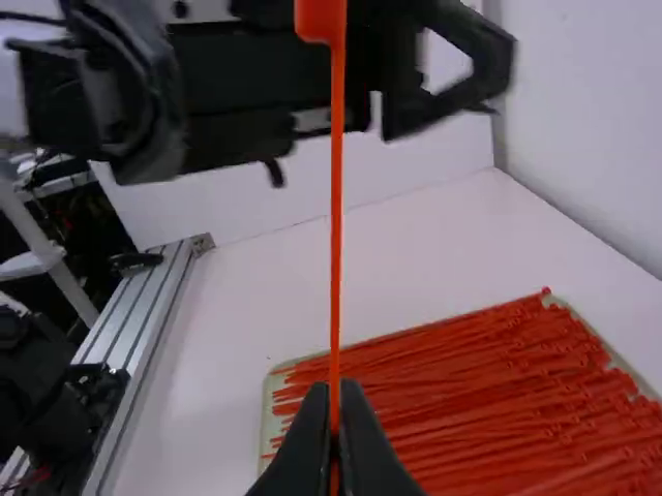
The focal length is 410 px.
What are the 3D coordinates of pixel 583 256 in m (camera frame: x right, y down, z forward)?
(0.343, 0.005, 0.548)

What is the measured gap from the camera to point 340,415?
0.241ft

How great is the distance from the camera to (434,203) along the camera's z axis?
782mm

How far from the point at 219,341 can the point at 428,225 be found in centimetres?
39.8

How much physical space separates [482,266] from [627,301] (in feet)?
0.578

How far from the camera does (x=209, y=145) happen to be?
15.5cm

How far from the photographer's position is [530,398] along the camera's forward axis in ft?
1.257

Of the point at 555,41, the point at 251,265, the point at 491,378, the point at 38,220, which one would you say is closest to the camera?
the point at 491,378

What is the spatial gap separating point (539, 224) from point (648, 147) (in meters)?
0.184

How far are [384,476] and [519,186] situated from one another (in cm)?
79.4

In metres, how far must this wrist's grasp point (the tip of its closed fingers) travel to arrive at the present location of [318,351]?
0.438

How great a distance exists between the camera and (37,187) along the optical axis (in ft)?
5.041

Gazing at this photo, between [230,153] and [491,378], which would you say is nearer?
[230,153]

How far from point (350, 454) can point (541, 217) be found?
0.684 meters

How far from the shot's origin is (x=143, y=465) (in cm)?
44.3

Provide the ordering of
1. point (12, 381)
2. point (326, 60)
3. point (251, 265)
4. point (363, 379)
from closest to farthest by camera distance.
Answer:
point (326, 60), point (12, 381), point (363, 379), point (251, 265)

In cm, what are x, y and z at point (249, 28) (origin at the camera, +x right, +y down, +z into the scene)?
(-3.2, -8.6, 15.4)

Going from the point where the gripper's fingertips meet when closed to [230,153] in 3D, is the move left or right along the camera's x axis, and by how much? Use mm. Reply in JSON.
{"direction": "left", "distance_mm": 41}

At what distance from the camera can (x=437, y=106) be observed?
0.142 meters

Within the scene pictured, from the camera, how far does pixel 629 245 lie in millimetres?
550

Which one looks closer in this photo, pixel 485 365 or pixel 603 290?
pixel 485 365

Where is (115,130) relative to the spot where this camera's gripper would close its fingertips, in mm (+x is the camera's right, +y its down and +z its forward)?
(-73, -76, 39)

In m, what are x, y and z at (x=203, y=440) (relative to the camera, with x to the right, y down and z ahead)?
(-0.144, 0.210, 0.451)

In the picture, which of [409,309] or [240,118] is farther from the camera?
[409,309]

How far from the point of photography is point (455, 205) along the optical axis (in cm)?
75.4

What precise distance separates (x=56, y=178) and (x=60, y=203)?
11.3 cm

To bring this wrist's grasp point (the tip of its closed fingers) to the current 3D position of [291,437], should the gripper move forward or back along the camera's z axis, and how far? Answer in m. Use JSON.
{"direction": "back", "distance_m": 0.029}
